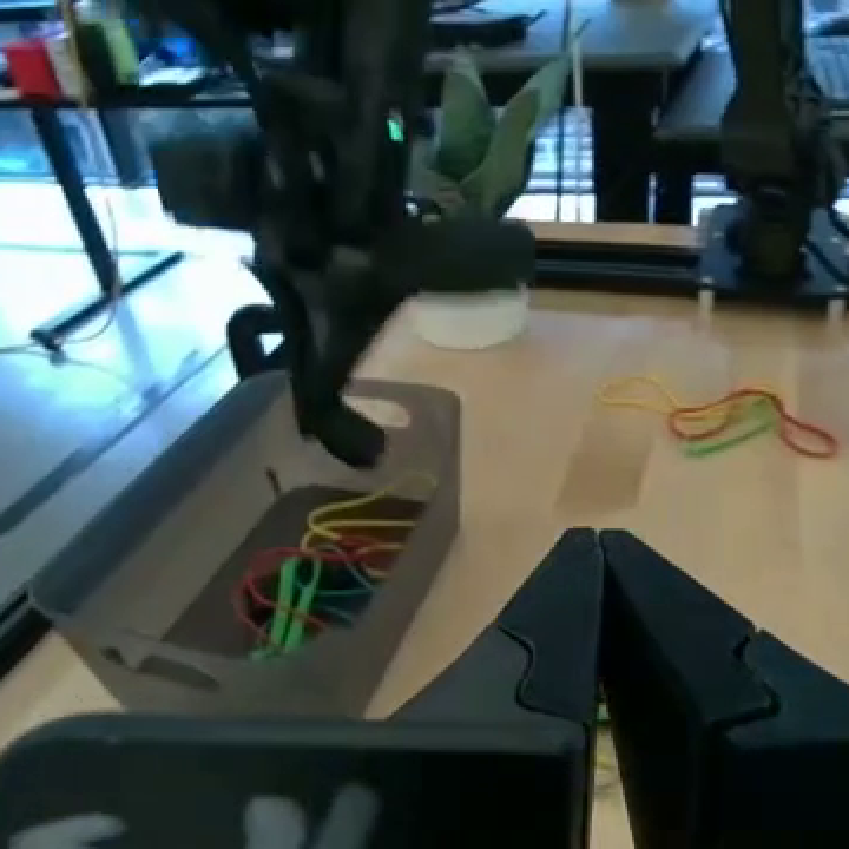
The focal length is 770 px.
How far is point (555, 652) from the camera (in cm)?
6.9
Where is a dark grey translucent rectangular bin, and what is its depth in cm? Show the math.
Location: (133, 588)
Edge pixels: (74, 541), (449, 546)
Size in the image = sqrt((449 - 74)^2 + (546 - 541)^2) = 375 px
Real size ≈ 18.2 cm
Depth = focal length * real size / size in the image = 770 * 18.2 / 375 = 37.4 cm
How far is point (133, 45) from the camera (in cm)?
217.6
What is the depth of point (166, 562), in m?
0.399
